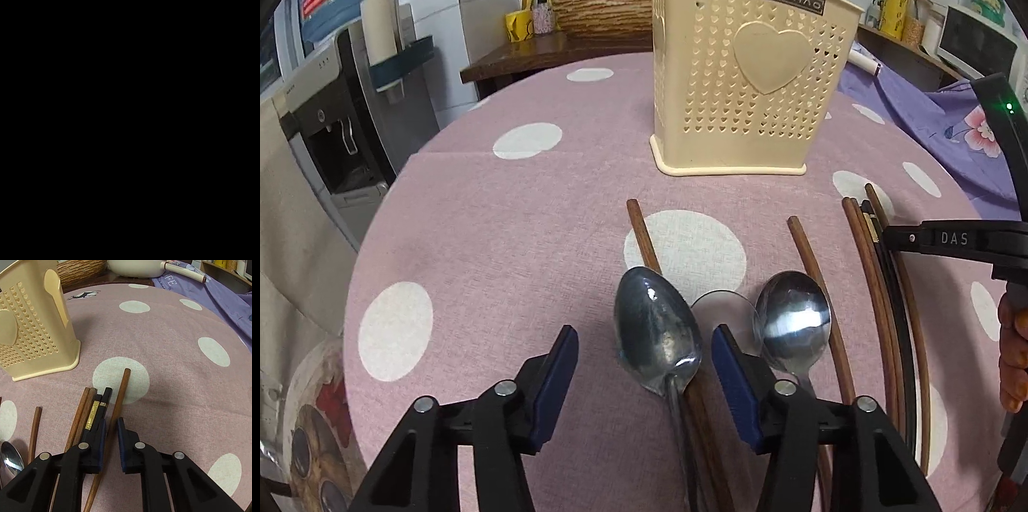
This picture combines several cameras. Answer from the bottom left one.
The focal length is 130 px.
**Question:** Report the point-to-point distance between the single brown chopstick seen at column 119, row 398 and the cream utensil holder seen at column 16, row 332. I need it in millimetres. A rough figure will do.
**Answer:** 137 millimetres

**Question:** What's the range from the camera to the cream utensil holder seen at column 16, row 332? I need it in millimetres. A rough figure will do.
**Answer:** 88 millimetres

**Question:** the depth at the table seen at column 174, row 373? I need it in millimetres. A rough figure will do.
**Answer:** 158 millimetres

